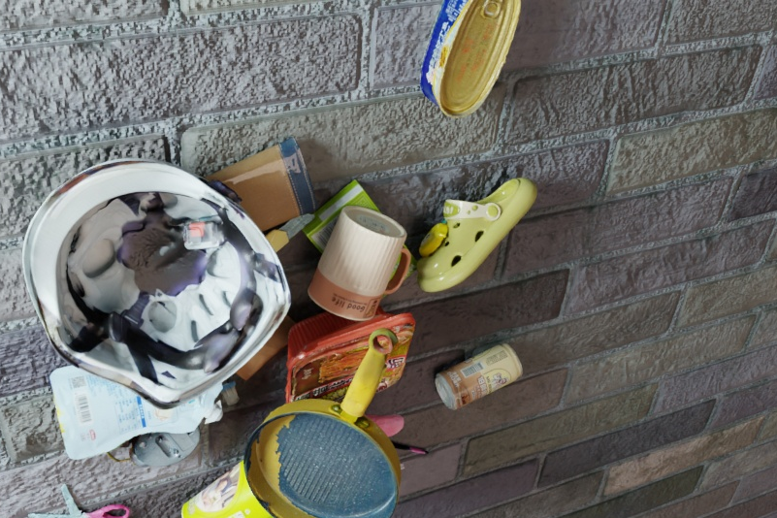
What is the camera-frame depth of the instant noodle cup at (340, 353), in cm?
110.3
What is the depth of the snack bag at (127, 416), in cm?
102.7
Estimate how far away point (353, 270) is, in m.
0.976
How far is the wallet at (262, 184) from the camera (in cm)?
96.1
